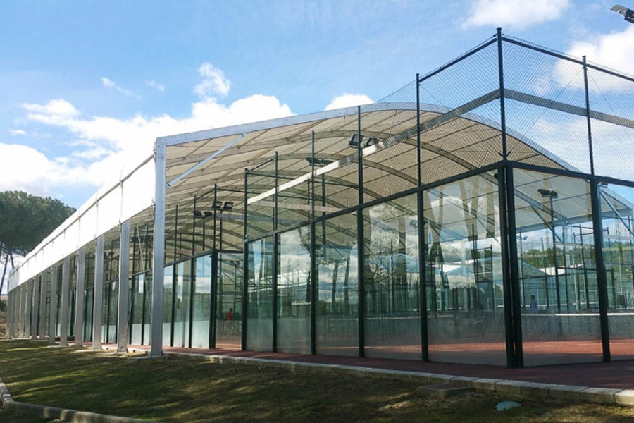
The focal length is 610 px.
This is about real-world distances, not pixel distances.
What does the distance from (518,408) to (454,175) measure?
5626mm

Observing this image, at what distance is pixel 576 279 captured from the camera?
10.8m

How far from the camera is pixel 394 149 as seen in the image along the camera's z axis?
13.6 meters

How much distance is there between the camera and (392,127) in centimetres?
1415

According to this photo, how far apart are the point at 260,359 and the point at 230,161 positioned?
9.87 metres

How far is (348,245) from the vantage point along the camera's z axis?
47.8ft

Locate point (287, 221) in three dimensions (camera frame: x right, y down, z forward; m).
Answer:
(-0.83, 0.29, 17.34)

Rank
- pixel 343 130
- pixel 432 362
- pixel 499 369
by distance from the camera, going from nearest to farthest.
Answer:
pixel 499 369
pixel 432 362
pixel 343 130

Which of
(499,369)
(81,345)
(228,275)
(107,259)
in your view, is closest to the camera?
(499,369)

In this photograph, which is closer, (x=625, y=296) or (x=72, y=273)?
(x=625, y=296)

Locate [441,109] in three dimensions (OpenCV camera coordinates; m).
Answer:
(2.53, -2.07, 12.36)

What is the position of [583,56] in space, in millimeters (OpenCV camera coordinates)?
(5289, -3067, 12055)

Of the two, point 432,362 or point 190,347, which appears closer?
point 432,362

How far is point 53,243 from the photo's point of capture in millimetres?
34625

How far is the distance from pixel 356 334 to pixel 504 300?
15.4 feet

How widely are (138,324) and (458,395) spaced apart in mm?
23250

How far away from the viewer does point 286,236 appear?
679 inches

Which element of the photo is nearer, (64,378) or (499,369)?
(499,369)

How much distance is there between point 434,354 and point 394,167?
14.5 ft

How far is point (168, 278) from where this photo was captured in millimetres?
25406

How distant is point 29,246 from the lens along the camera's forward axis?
6094cm

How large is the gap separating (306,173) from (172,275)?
10.4 metres

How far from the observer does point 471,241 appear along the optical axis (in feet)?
35.9
